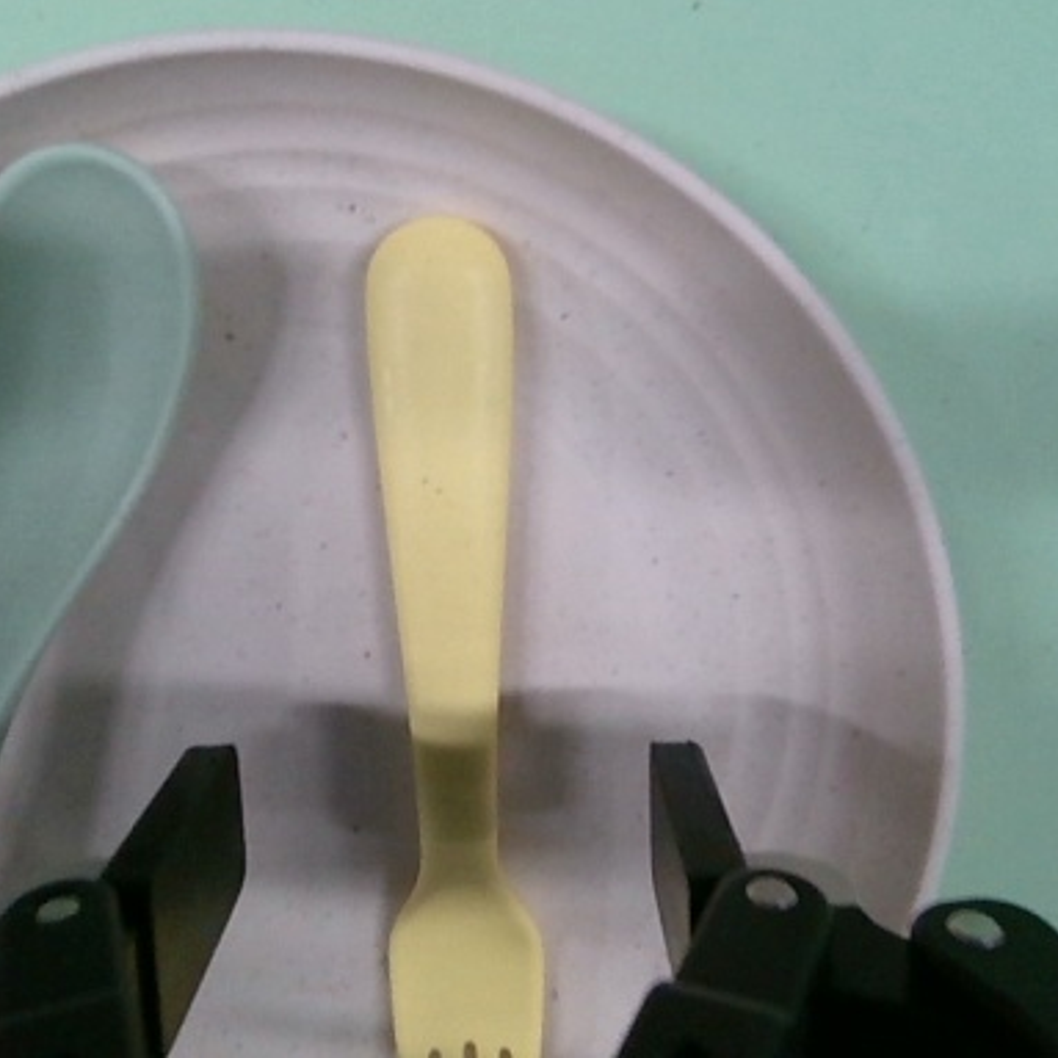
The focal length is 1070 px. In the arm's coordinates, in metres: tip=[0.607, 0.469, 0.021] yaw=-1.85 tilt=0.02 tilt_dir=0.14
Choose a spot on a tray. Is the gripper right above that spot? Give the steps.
Tray: at (1040, 75)
Going straight down, the gripper lands at: (444, 788)
Offset right in the picture ~ 0.096 m
Offset up in the picture ~ 0.110 m
Picture right, in the arm's axes = (cos(yaw), sin(yaw)) = (cos(-1.85), sin(-1.85)) = (-0.276, -0.961)
Picture up, in the arm's axes = (-sin(yaw), cos(yaw)) = (0.961, -0.276)
Move = offset right * picture right + offset up * picture up = 0.096 * (-0.276, -0.961) + 0.110 * (0.961, -0.276) = (0.079, -0.123) m
New position = tip + move = (0.607, 0.469) + (0.079, -0.123) = (0.686, 0.346) m
Length of the move = sqrt(0.079**2 + (-0.123)**2) = 0.146 m
Lined up (within 0.02 m)? 0.146 >= 0.02, so no
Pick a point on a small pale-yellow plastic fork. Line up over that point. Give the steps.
Small pale-yellow plastic fork: at (468, 959)
Going straight down, the gripper lands at: (444, 788)
Offset right in the picture ~ 0.003 m
Offset up in the picture ~ -0.029 m
Picture right, in the arm's axes = (cos(yaw), sin(yaw)) = (cos(-1.85), sin(-1.85)) = (-0.276, -0.961)
Picture up, in the arm's axes = (-sin(yaw), cos(yaw)) = (0.961, -0.276)
Move = offset right * picture right + offset up * picture up = 0.003 * (-0.276, -0.961) + (-0.029) * (0.961, -0.276) = (-0.029, 0.005) m
New position = tip + move = (0.607, 0.469) + (-0.029, 0.005) = (0.578, 0.474) m
Length of the move = sqrt((-0.029)**2 + 0.005**2) = 0.029 m
Lined up before moving (within 0.02 m)? 0.029 >= 0.02, so no
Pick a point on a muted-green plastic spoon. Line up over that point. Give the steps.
Muted-green plastic spoon: at (70, 332)
Going straight down, the gripper lands at: (444, 788)
Offset right in the picture ~ -0.056 m
Offset up in the picture ~ 0.070 m
Picture right, in the arm's axes = (cos(yaw), sin(yaw)) = (cos(-1.85), sin(-1.85)) = (-0.276, -0.961)
Picture up, in the arm's axes = (-sin(yaw), cos(yaw)) = (0.961, -0.276)
Move = offset right * picture right + offset up * picture up = -0.056 * (-0.276, -0.961) + 0.070 * (0.961, -0.276) = (0.083, 0.034) m
New position = tip + move = (0.607, 0.469) + (0.083, 0.034) = (0.690, 0.503) m
Length of the move = sqrt(0.083**2 + 0.034**2) = 0.090 m
Lined up before moving (within 0.02 m)? 0.090 >= 0.02, so no
